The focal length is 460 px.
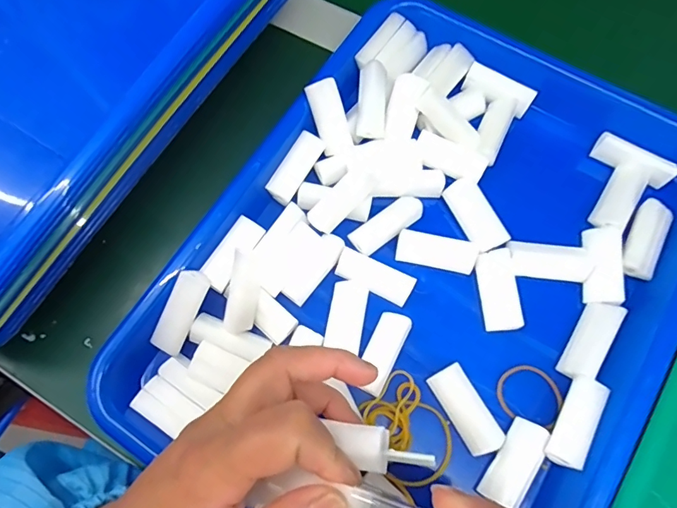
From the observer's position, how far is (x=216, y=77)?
28.7cm

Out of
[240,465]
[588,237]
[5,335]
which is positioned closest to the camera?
[240,465]

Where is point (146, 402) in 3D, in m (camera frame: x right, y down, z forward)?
(-0.104, 0.080, 0.240)

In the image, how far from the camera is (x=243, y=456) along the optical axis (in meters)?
0.156

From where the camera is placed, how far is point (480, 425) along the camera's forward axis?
0.249 metres

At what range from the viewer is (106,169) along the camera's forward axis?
24.3 cm

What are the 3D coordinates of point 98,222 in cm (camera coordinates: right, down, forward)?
(-14.0, -1.8, 25.6)

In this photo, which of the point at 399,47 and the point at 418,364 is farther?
the point at 399,47

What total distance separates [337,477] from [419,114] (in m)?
0.224

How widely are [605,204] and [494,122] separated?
0.083 metres

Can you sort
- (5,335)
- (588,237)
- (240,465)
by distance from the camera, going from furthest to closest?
1. (588,237)
2. (5,335)
3. (240,465)

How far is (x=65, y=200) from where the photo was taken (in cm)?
22.8

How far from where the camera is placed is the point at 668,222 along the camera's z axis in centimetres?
28.8

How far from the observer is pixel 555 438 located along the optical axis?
0.797ft

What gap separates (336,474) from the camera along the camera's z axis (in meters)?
0.167

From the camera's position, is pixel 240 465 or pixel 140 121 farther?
pixel 140 121

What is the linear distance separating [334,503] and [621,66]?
0.962m

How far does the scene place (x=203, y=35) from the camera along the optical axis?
0.259 meters

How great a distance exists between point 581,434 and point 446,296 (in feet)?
0.313

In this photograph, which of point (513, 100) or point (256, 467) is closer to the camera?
point (256, 467)

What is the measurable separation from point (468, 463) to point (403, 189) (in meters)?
0.162

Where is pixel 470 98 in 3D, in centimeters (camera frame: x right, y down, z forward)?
(8.6, -10.2, 31.0)
